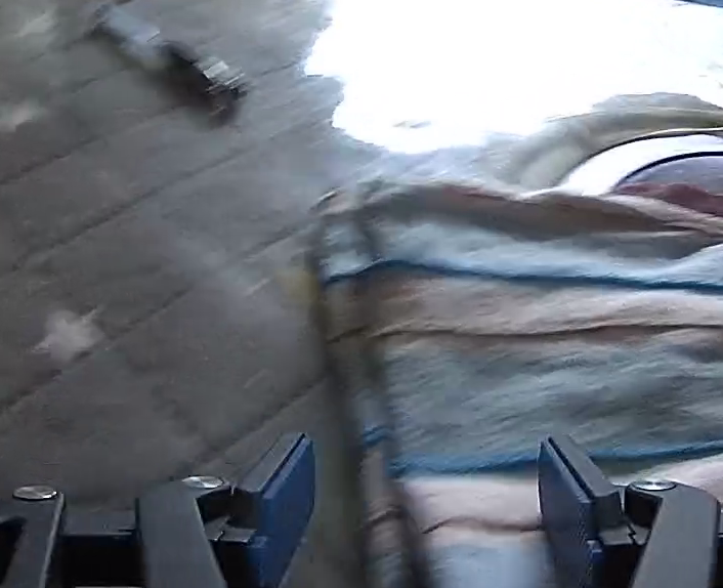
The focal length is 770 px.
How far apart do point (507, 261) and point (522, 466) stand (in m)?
0.090

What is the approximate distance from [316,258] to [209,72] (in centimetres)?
13.9

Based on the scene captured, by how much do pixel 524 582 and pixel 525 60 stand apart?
315 mm

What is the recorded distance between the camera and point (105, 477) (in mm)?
190

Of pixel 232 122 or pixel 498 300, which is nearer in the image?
pixel 498 300

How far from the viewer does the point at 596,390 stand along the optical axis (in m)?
0.218

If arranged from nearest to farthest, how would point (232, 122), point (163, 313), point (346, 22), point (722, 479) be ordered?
point (722, 479) < point (163, 313) < point (232, 122) < point (346, 22)

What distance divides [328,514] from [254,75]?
24.9cm

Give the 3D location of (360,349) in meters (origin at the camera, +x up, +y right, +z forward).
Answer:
(-0.017, 0.000, 0.231)

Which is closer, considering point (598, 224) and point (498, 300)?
point (498, 300)

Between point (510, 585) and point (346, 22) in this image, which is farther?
point (346, 22)

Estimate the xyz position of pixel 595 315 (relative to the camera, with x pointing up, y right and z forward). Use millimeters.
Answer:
(-7, 77, 244)

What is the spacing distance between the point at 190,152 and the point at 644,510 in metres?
0.250

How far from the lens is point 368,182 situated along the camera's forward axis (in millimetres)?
298

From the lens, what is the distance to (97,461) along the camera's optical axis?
0.193 m

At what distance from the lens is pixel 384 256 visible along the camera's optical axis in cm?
26.4

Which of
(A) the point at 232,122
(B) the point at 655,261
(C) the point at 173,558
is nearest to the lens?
(C) the point at 173,558

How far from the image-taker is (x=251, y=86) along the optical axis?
1.175ft

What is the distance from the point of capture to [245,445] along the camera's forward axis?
0.202 meters

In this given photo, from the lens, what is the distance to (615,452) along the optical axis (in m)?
0.200

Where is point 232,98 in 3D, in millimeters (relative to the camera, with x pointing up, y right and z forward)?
(91, -61, 346)

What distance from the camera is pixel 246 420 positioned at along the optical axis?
208mm

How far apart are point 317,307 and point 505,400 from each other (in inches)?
2.66
